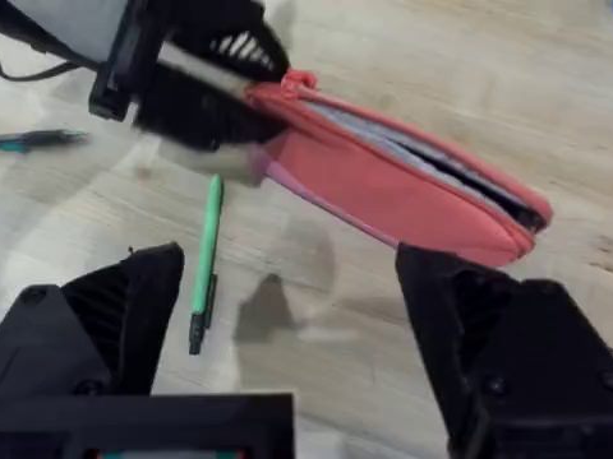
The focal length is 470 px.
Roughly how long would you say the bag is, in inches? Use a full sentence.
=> Taking its longest dimension, the bag measures about 6.9 inches.
